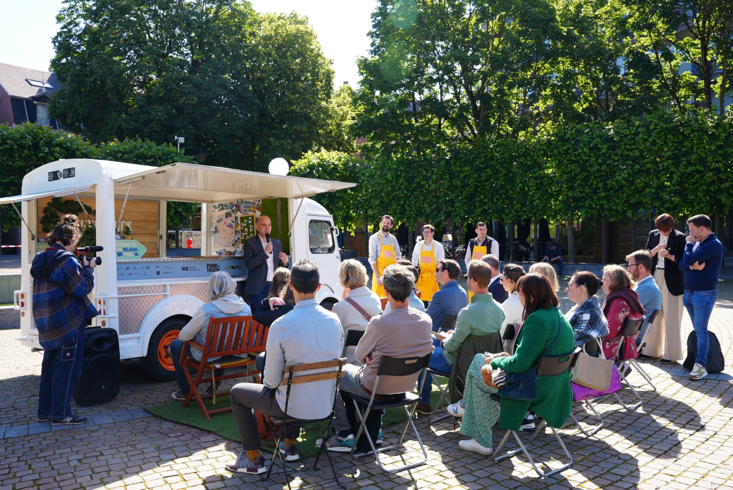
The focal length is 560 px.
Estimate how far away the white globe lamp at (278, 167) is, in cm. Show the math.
Opposite edges: (268, 167), (289, 167)
Real size: about 34.0 cm
Size in the image = 289 - 268 = 21 px
Distance = focal length * real size / size in the image = 560 * 34.0 / 21 = 906.7 cm
